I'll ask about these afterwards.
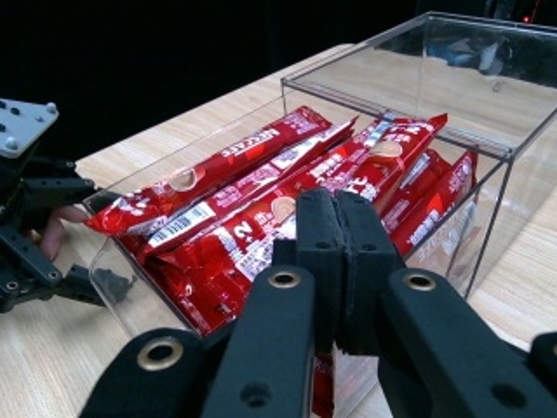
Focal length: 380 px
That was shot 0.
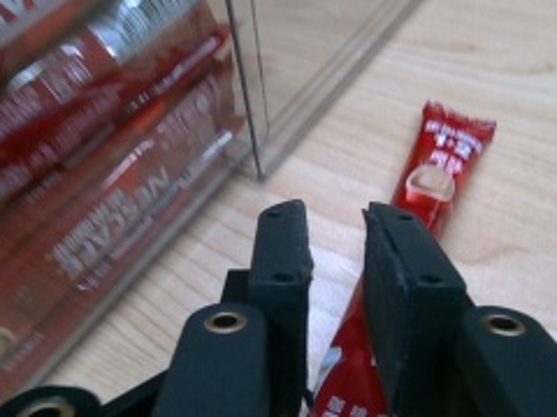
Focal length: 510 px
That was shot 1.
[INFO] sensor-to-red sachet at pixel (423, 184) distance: 0.151 m
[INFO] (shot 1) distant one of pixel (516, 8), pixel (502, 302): pixel (516, 8)
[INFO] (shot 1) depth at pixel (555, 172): 0.169 m
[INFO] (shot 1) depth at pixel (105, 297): 0.145 m
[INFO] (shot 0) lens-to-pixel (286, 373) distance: 0.051 m
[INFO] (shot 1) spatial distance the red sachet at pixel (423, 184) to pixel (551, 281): 0.046 m
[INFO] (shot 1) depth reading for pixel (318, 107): 0.196 m
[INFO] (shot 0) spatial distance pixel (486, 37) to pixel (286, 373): 0.358 m
